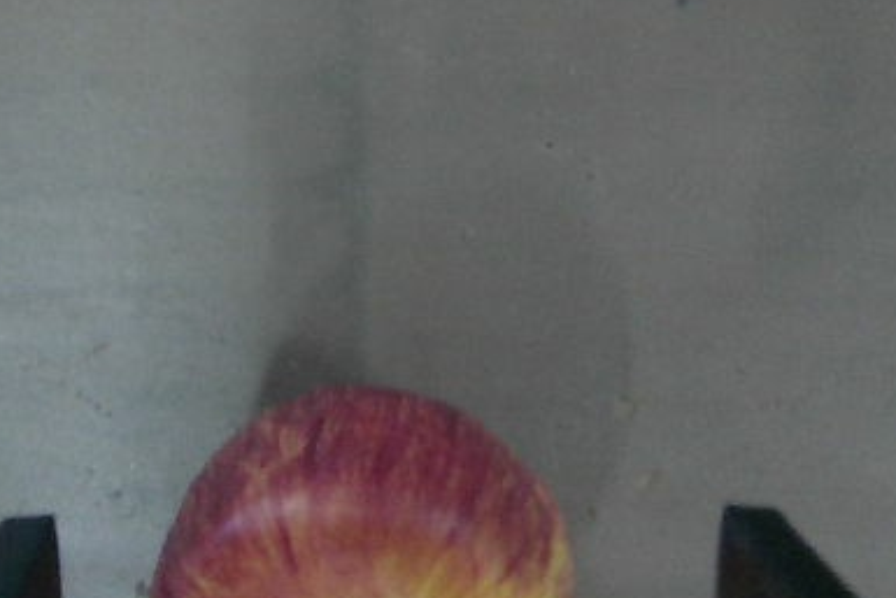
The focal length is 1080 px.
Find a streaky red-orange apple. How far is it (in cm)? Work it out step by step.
Location: (368, 554)
Endpoints: (166, 546), (566, 546)
Size in the image = 566 - 166 = 400 px
True size ≈ 5.8 cm
Depth = focal length × true size / size in the image = 1080 × 5.8 / 400 = 15.7 cm
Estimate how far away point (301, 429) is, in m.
0.162
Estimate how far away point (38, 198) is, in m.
0.211
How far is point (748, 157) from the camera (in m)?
0.204
